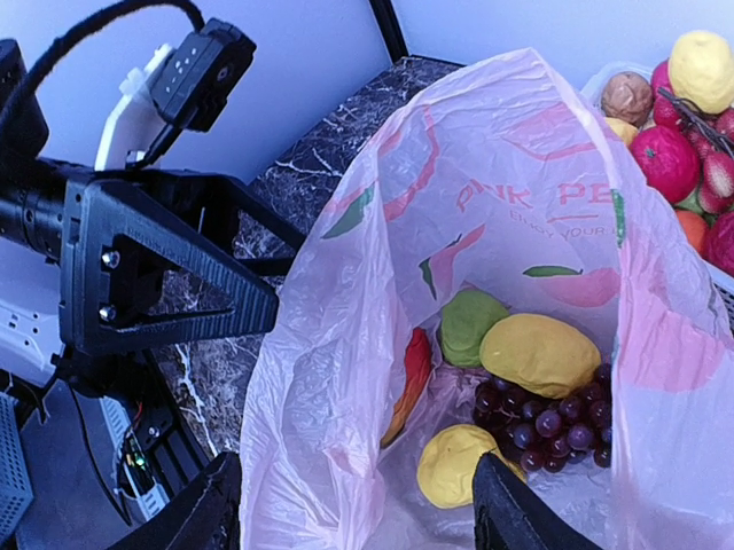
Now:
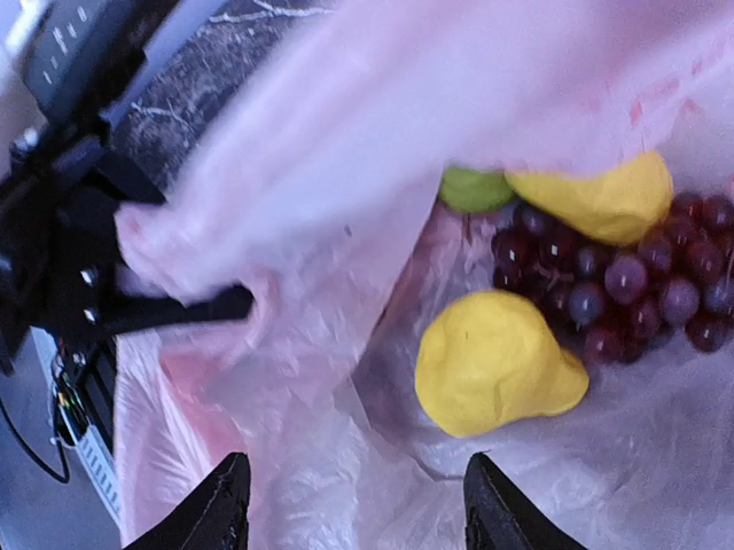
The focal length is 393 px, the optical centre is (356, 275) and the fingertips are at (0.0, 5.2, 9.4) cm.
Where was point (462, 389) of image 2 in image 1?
[444, 479]
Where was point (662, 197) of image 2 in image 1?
[583, 370]
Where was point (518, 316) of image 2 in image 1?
[479, 441]
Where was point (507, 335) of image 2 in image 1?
[471, 451]
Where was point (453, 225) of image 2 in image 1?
[452, 376]
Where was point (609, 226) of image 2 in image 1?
[544, 389]
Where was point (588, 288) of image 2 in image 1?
[525, 427]
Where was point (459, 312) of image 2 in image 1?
[446, 435]
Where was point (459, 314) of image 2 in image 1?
[446, 437]
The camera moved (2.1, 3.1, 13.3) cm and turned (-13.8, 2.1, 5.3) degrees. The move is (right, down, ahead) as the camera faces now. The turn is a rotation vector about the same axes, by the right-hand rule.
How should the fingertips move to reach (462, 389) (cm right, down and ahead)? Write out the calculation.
Same point in image 1: (444, 479)
Lens distortion: too large to triangulate
Depth ~ 15.5 cm
Right of the camera ~ 4.4 cm
Down from the camera ~ 4.7 cm
From the fingertips = (right, down, depth) - fingertips = (4.4, 4.7, 15.5) - (0.0, 5.2, 9.4) = (4.4, -0.5, 6.1) cm
Between the fingers? no
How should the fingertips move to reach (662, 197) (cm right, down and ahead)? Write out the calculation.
Same point in image 1: (583, 370)
Lens distortion: too large to triangulate
Depth ~ 15.5 cm
Right of the camera ~ 15.5 cm
Down from the camera ~ -4.0 cm
From the fingertips = (right, down, depth) - fingertips = (15.5, -4.0, 15.5) - (0.0, 5.2, 9.4) = (15.5, -9.2, 6.1) cm
Between the fingers? no
